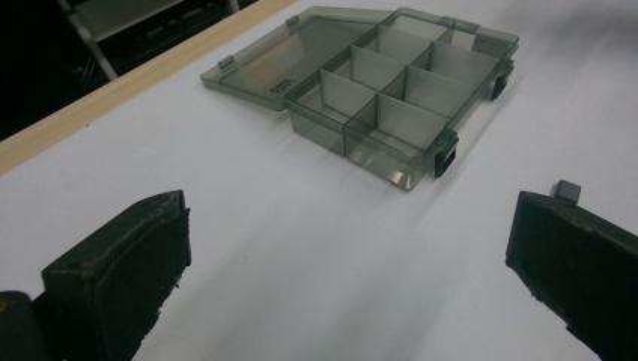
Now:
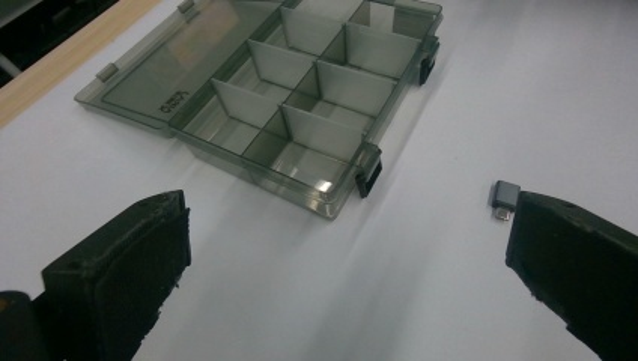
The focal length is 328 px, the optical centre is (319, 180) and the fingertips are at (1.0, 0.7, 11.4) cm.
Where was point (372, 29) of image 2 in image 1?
[456, 48]
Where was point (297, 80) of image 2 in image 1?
[388, 80]
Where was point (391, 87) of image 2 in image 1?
[471, 92]
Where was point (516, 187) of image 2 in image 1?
[577, 187]
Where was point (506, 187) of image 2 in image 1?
[567, 186]
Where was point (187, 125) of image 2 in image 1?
[298, 100]
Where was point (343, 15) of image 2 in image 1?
[431, 36]
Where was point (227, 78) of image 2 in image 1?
[332, 72]
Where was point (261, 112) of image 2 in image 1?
[355, 101]
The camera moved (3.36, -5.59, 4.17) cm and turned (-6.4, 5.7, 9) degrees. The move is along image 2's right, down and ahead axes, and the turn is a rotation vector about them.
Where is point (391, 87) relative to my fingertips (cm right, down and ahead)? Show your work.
Match in image 1: (471, 92)
Lens distortion: small
Corrected for the turn = (471, 92) rotated by (6.4, -5.7, -9) degrees = (420, 35)
Shift in y = 35 − 87 = -52 px
Pixels from centre = 35 − 180 = -145 px
Depth = (focal length × move down − pixels from centre × move ahead) / shift = (328 × (-5.59) − (-145) × 4.17) / (-52) = (-1833.52 − (-604.65)) / (-52) = -1228.87 / (-52) = 23.6 cm
Right of the camera = (x − centre x) × depth / focal length = (391 − 319) × 23.6 / 328 = 5.2 cm
Down from the camera = (y − centre y) × depth / focal length = (87 − 180) × 23.6 / 328 = -6.7 cm
Offset = (right, down, depth) − fingertips = (5.2, -6.7, 23.6) − (1.0, 0.7, 11.4) = (4.2, -7.4, 12.2) cm
If I closed now, would that point be between the fingertips? no
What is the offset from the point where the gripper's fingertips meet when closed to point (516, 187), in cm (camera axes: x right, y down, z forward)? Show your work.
Match in image 1: (577, 187)
Lens distortion: small
Corrected for the turn = (577, 187) rotated by (6.4, -5.7, -9) degrees = (526, 115)
Shift in y = 115 − 187 = -72 px
Pixels from centre = 115 − 180 = -65 px
Depth = (focal length × move down − pixels from centre × move ahead) / shift = (328 × (-5.59) − (-65) × 4.17) / (-72) = (-1833.52 − (-271.05)) / (-72) = -1562.47 / (-72) = 21.7 cm
Right of the camera ≈ 13.2 cm
Down from the camera ≈ 0.4 cm
Offset = (right, down, depth) − fingertips = (13.2, 0.4, 21.7) − (1.0, 0.7, 11.4) = (12.2, -0.3, 10.3) cm
If I closed now, would that point be between the fingertips? no
